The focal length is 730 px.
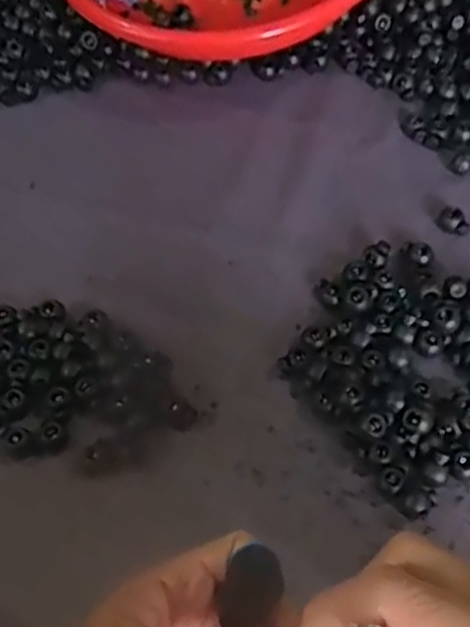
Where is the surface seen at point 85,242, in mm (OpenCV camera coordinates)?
(-95, -44, 474)

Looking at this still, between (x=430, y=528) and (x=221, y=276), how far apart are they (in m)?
0.193

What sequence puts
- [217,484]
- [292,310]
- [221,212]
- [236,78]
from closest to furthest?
[217,484], [292,310], [221,212], [236,78]

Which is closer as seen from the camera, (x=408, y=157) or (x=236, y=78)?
(x=408, y=157)

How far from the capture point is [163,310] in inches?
17.16

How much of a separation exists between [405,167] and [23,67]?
0.291 meters

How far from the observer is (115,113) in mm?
546

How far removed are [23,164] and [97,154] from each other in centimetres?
5.1

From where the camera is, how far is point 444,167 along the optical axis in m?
0.496

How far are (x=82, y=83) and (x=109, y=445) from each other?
0.301 m

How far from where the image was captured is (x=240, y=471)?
0.373 m

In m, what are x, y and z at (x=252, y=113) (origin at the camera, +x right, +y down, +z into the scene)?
(0.012, -0.140, 0.541)

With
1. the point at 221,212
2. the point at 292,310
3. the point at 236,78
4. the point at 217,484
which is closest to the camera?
the point at 217,484

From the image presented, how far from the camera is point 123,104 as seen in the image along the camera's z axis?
1.808ft

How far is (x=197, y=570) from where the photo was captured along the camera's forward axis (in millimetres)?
263

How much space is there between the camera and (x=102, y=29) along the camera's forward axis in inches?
21.87

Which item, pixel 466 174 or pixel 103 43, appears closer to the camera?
pixel 466 174

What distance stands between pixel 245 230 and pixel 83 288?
109mm

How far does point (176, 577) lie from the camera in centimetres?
25.9

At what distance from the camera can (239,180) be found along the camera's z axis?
0.501 m

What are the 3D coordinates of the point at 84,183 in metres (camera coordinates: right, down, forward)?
(-0.102, -0.087, 0.509)

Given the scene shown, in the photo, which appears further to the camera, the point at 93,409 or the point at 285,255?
the point at 285,255

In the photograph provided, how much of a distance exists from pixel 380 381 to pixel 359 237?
109mm
